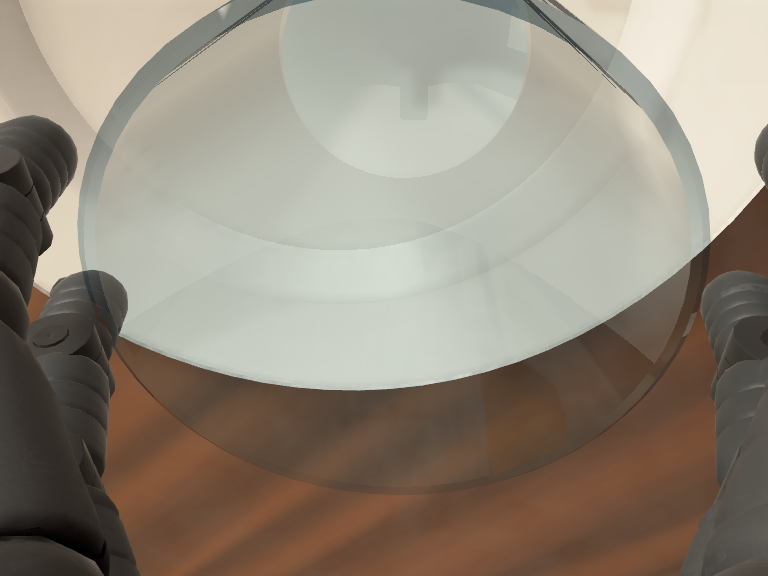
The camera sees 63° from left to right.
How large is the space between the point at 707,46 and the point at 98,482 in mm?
176

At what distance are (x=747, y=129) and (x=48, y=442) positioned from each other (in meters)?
0.189

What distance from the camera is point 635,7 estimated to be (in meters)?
0.171

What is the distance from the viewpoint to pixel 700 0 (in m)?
0.162

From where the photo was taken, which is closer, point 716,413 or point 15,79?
point 716,413

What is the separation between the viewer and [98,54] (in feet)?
0.610

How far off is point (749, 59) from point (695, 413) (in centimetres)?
15.5

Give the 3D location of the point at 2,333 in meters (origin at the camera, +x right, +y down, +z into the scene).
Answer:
(-0.042, 0.005, 0.070)

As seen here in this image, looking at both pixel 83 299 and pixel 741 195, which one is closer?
pixel 83 299

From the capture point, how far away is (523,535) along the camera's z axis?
0.323 m

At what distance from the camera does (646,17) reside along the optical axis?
17.0 cm

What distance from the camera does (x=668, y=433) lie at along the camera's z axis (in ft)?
0.903

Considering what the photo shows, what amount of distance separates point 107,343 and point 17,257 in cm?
4.8

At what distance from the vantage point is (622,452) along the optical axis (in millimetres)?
283

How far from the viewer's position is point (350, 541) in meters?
0.333

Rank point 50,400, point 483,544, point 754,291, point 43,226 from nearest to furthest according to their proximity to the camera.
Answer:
1. point 50,400
2. point 43,226
3. point 754,291
4. point 483,544

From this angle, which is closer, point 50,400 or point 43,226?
point 50,400

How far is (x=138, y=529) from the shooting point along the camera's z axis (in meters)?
0.335

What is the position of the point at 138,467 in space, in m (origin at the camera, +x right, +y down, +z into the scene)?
(-0.119, 0.087, 0.305)

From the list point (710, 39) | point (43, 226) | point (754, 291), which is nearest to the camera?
point (43, 226)

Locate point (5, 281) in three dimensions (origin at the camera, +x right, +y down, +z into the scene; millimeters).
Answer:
(-49, -1, 82)

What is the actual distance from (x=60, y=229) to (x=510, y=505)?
234 millimetres

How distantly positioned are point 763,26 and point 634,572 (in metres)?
0.284
